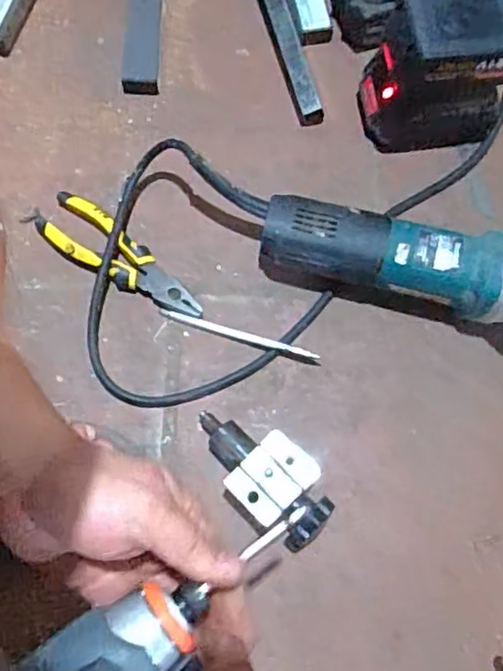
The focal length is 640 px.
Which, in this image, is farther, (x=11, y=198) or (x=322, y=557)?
(x=11, y=198)

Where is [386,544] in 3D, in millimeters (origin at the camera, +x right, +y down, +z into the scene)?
(116, 181, 552)

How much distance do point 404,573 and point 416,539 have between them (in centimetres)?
3.0

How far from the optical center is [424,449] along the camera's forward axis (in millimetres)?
573

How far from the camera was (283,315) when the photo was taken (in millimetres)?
593

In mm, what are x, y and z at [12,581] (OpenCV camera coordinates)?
(-209, 216, 546)

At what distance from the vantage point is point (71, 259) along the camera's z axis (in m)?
0.59

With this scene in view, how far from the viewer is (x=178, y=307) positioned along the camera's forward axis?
0.58m

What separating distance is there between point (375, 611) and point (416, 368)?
8.40 inches

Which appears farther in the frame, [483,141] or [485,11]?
[483,141]

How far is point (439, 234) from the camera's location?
558 mm

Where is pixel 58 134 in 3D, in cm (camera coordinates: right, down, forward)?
(-19.4, -20.2, 63.4)

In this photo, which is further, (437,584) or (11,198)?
(11,198)

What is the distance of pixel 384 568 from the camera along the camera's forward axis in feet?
1.79

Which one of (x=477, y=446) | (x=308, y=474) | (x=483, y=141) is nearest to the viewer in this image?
(x=308, y=474)

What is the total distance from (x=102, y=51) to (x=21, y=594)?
0.53 metres

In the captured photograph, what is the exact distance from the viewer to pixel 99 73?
65.2cm

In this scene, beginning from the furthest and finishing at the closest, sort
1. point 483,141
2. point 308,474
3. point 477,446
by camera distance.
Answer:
point 483,141 → point 477,446 → point 308,474

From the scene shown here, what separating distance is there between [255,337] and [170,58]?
1.011 feet

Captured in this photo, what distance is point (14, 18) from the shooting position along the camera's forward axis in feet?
2.14

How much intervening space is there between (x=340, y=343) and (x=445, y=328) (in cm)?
10.0

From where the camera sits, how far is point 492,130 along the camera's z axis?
0.65 meters

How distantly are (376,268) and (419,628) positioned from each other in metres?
0.31
